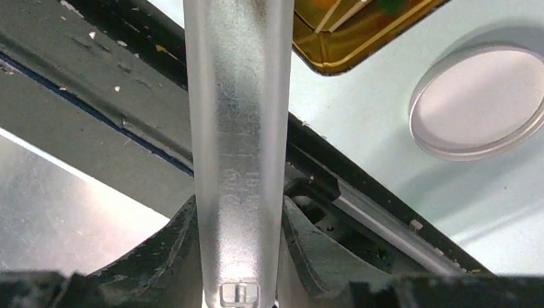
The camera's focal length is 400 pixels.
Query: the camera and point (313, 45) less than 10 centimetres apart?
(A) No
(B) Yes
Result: A
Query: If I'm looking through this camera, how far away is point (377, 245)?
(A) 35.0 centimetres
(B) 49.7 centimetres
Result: A
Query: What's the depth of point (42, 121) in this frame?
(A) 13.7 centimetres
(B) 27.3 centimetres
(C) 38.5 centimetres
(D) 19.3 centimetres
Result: B
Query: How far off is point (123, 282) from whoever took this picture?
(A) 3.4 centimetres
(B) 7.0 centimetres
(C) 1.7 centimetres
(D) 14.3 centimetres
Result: B
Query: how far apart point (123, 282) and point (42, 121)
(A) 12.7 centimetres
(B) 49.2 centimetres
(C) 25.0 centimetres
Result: C
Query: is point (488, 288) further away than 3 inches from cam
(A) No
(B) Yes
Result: A
